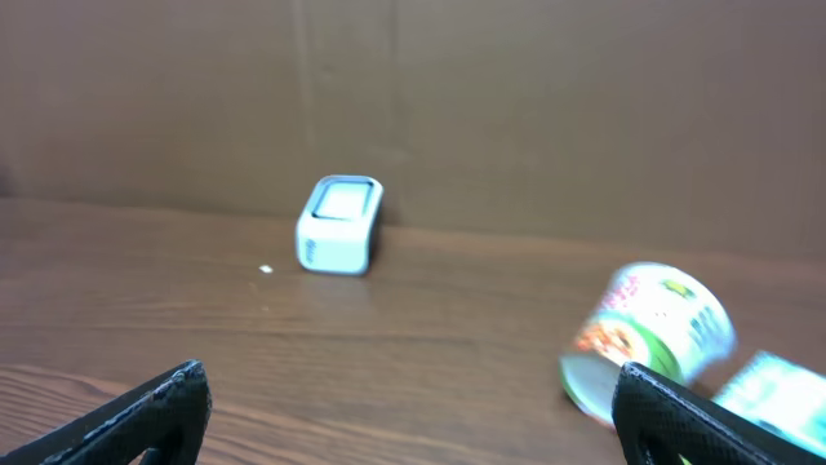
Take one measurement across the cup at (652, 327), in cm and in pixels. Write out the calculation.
Actual span: about 13.1 cm
Endpoints: (564, 388), (708, 289)
Apparent span = sqrt((708 - 564)^2 + (388 - 289)^2) = 175 px
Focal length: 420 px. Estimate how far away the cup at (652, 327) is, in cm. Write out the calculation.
Depth = focal length * actual span / apparent span = 420 * 13.1 / 175 = 31.4 cm
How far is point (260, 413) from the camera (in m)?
0.325
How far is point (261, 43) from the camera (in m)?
0.605
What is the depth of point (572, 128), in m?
0.549
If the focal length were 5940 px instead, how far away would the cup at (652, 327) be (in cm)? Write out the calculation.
Depth = focal length * actual span / apparent span = 5940 * 13.1 / 175 = 444.7 cm
